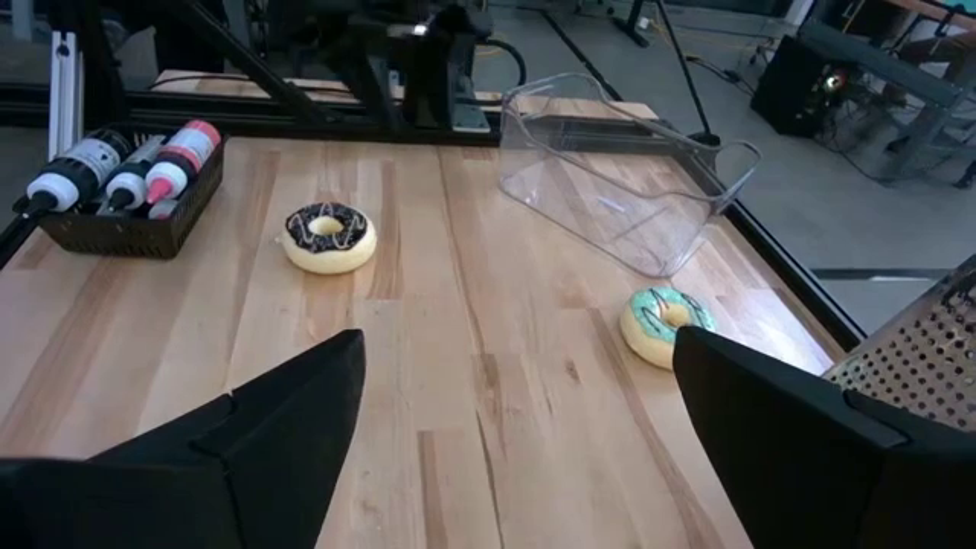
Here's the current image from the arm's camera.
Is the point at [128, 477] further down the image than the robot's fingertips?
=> Yes.
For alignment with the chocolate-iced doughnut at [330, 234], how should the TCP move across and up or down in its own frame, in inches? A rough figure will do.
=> 6 inches to the left and 3 inches down.
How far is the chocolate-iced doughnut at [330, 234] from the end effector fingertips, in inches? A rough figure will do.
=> About 15 inches.
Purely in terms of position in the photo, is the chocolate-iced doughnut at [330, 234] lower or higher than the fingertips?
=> Higher.
